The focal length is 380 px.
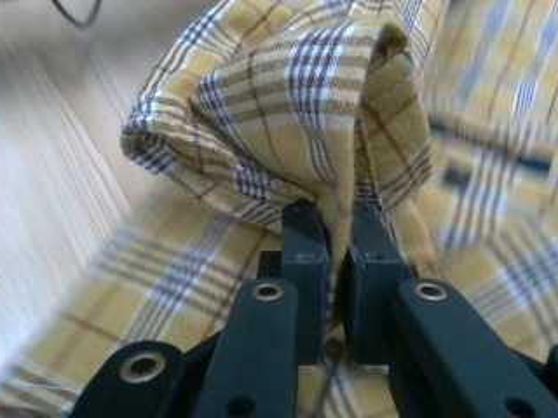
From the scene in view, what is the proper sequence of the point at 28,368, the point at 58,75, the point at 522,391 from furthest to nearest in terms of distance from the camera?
the point at 58,75 → the point at 28,368 → the point at 522,391

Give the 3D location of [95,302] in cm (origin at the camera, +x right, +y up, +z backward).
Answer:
(-8.0, -4.1, -16.8)

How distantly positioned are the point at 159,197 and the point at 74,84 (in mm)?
107

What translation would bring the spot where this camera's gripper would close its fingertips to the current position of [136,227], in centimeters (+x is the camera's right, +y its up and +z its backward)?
(-8.0, -0.2, -7.0)

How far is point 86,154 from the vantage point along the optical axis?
20.7 centimetres

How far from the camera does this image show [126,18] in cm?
26.3

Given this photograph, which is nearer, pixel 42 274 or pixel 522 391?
pixel 522 391

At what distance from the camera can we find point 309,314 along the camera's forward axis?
7.9cm

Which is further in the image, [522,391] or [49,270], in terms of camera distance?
[49,270]

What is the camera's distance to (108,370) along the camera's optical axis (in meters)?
0.057

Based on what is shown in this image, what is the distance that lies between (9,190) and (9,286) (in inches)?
2.10

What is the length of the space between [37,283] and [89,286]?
26 millimetres

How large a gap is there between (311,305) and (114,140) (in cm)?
17.1

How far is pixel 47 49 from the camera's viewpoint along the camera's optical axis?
0.835 ft

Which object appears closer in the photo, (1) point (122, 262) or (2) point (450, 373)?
(2) point (450, 373)

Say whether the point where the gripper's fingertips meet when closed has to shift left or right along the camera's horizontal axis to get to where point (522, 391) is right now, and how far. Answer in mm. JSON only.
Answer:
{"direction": "right", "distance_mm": 19}

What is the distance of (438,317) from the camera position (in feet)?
0.206

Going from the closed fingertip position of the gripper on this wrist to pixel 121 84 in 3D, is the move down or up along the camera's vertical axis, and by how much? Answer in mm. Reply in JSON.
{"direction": "up", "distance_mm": 81}

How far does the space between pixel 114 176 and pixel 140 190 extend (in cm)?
1.8

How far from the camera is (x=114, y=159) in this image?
20.2cm

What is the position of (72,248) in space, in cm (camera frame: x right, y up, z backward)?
(-9.7, -1.9, -18.1)

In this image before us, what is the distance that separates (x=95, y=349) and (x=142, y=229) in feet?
0.180

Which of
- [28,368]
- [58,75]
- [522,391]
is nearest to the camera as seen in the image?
[522,391]

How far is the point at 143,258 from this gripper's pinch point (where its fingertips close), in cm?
9.6

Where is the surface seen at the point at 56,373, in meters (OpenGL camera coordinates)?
(-0.092, -0.068, -0.158)

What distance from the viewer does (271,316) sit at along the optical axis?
64mm

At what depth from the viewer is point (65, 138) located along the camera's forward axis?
21.4 cm
